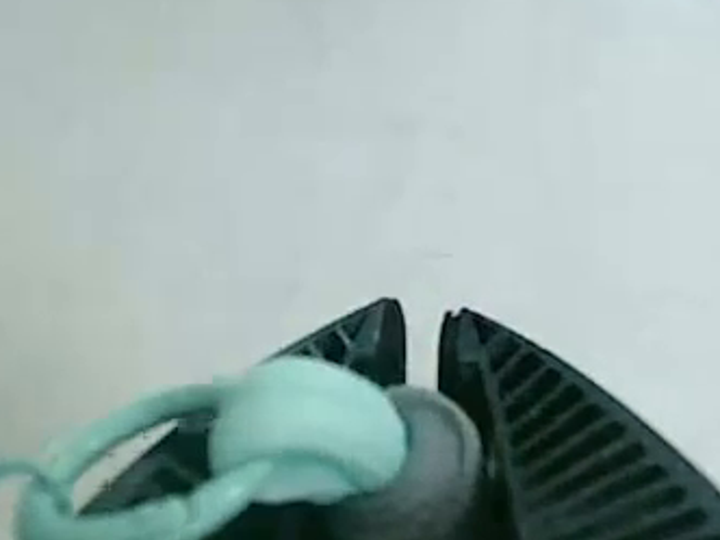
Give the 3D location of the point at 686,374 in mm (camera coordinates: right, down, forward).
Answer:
(123, 40, 362)

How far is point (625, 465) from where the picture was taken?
10.1cm

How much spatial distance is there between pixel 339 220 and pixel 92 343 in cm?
9.5

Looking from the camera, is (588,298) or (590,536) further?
(588,298)

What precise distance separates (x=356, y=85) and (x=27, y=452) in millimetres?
182

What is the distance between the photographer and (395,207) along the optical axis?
373 millimetres

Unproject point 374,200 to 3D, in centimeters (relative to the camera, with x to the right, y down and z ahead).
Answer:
(0.5, -2.6, 37.2)

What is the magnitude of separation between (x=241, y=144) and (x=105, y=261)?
0.222ft

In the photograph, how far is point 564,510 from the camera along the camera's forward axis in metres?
0.096

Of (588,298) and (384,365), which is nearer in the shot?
(384,365)

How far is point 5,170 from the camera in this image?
35.2 cm

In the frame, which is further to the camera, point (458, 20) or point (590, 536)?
point (458, 20)

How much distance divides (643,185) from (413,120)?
10.1 centimetres

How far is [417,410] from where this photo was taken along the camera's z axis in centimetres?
11.1

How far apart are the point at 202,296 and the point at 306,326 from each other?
36 millimetres

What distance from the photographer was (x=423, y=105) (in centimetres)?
39.9

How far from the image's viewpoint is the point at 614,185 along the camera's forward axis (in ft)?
1.304

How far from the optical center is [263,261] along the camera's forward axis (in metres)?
0.352

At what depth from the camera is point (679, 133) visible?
418 millimetres

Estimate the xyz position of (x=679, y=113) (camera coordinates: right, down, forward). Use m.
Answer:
(0.144, -0.070, 0.424)

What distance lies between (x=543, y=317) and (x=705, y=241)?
0.086 meters
